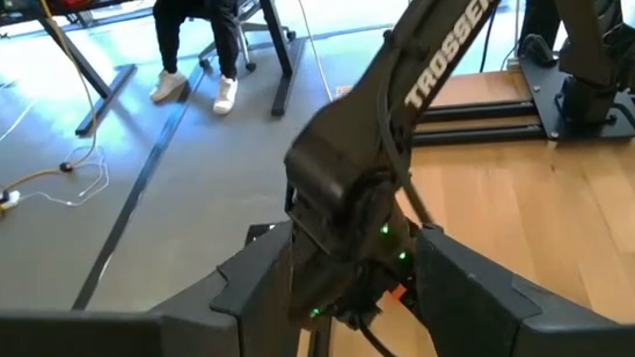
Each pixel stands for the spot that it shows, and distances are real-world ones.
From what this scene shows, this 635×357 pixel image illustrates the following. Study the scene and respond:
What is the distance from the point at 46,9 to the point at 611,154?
2070 millimetres

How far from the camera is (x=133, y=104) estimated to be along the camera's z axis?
241.1 cm

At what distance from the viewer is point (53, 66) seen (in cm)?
298.2

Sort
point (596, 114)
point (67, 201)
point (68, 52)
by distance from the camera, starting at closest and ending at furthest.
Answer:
point (596, 114)
point (67, 201)
point (68, 52)

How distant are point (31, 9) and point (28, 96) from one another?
1.455 m

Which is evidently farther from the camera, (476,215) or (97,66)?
(97,66)

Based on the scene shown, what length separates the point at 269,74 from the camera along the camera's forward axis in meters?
2.309

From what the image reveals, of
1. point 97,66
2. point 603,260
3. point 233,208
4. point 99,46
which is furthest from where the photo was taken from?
point 99,46

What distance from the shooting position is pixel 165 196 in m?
1.823

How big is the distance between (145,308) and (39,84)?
2366 mm

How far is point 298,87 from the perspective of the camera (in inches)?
85.20

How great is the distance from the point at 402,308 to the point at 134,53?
304.1cm

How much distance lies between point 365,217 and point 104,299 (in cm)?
161.2

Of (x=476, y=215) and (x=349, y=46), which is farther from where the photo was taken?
(x=349, y=46)

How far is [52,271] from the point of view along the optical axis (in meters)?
1.662

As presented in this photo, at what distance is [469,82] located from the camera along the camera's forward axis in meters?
0.675

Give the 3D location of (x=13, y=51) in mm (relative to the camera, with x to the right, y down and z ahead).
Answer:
(-2737, -1142, 3346)

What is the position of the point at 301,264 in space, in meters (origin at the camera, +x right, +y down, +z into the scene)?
(-0.012, 0.066, 0.290)

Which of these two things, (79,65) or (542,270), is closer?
(542,270)

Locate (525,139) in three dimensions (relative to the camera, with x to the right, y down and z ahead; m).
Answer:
(0.319, -0.060, 0.571)

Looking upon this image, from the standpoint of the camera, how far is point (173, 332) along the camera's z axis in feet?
0.125

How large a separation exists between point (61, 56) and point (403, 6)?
275.5 centimetres

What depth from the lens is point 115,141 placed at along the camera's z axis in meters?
2.199
